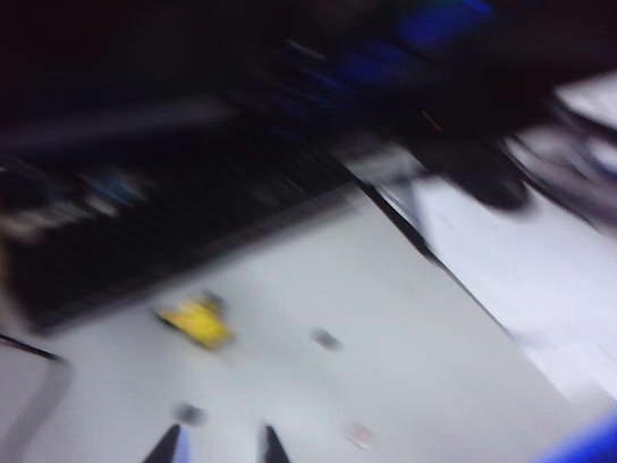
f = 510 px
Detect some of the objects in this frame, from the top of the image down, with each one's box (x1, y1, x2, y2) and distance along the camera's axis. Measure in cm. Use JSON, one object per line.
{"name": "black keyboard", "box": [8, 143, 350, 332], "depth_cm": 62.1}
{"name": "yellow object", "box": [155, 295, 231, 348], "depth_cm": 49.8}
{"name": "small dark object", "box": [312, 329, 341, 351], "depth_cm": 51.1}
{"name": "small dark object", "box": [175, 403, 205, 426], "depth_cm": 43.5}

